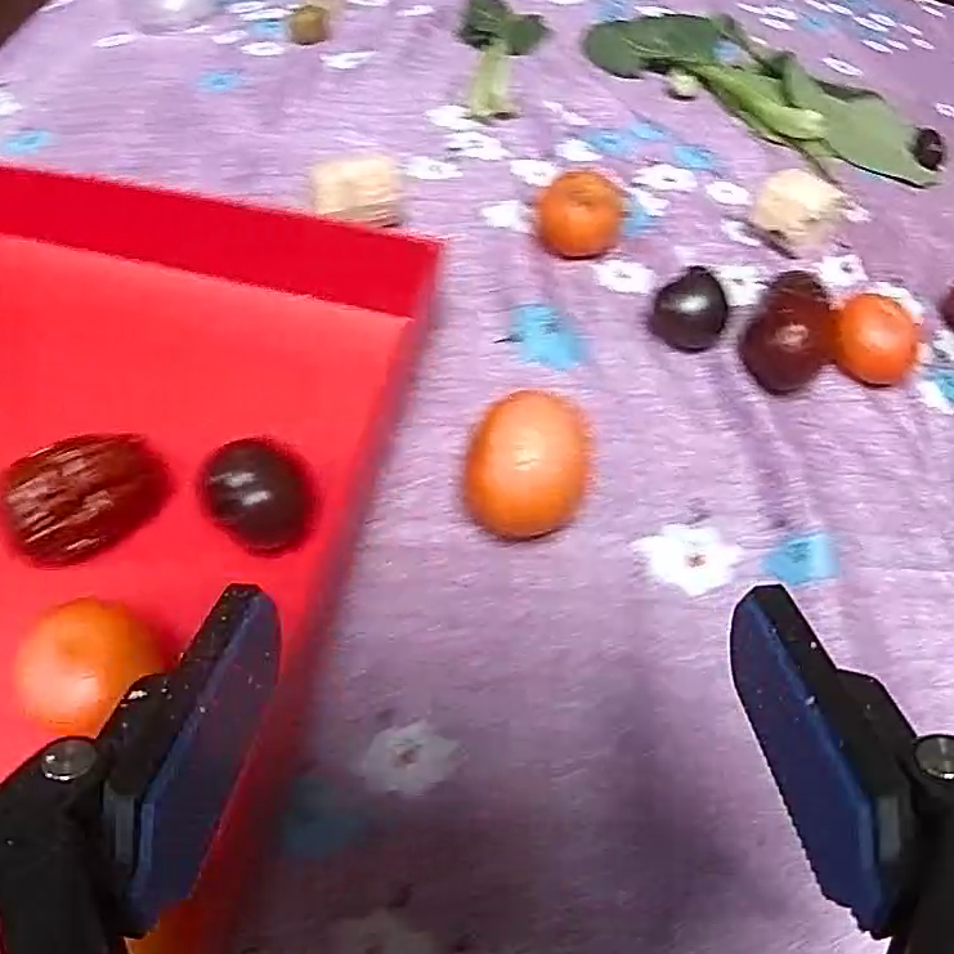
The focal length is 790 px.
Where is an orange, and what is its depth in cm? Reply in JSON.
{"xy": [525, 462], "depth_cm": 18.7}
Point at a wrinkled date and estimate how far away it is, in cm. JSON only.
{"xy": [79, 496], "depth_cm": 17.3}
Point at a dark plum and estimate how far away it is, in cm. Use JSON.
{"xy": [255, 492], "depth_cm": 18.2}
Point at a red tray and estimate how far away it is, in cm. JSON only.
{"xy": [59, 318], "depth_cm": 23.6}
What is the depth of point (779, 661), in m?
0.094
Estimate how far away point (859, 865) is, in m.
0.063
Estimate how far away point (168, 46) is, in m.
0.406
